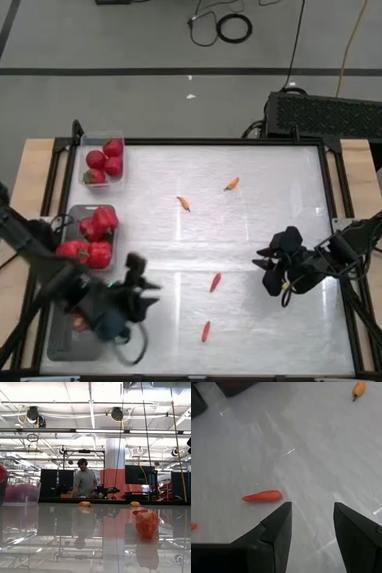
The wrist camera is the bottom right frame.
### Does the chili at (262, 495) appear on the left or right relative to the tool tip?
left

### Distance from the jaw tips to the chili at (262, 495) along the approach axis in millimetres?
126

